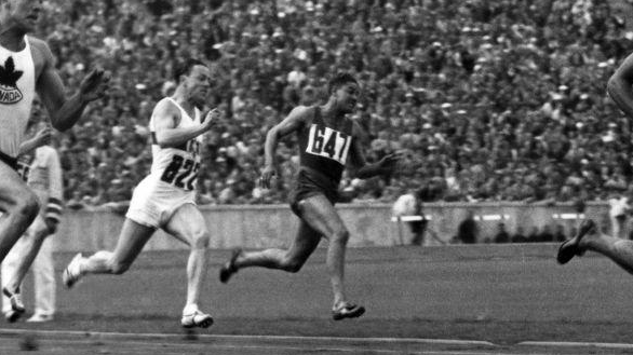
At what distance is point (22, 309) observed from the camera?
16.5 meters

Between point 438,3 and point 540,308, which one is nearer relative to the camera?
point 540,308

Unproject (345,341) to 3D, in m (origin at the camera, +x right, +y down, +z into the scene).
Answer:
(0.21, 1.21, 14.36)

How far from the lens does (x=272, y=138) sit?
1703cm

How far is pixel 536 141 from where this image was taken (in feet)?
119

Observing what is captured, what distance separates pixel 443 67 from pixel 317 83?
8.52ft

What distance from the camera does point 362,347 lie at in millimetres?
13682

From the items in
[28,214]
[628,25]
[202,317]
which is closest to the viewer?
[28,214]

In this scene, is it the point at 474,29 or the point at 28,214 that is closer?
the point at 28,214

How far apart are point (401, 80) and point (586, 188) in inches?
157

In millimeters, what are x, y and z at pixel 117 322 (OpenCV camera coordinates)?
(-1764, 1281, 17321)

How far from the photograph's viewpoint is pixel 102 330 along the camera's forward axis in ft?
52.7

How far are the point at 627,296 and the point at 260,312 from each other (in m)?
4.05

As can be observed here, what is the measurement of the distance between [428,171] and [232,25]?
5.08 m

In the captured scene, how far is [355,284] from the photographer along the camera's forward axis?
2387 centimetres

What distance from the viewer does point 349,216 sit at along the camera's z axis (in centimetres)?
3544

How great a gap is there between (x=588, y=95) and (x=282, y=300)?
17.7 meters

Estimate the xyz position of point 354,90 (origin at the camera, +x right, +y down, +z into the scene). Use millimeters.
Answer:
(327, -747, 16664)

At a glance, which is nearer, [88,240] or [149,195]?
[149,195]

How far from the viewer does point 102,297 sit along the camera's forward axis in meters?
21.9

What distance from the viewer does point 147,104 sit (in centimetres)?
3529

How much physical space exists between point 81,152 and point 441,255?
6.89 m

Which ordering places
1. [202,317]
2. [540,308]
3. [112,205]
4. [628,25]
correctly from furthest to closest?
[628,25] → [112,205] → [540,308] → [202,317]
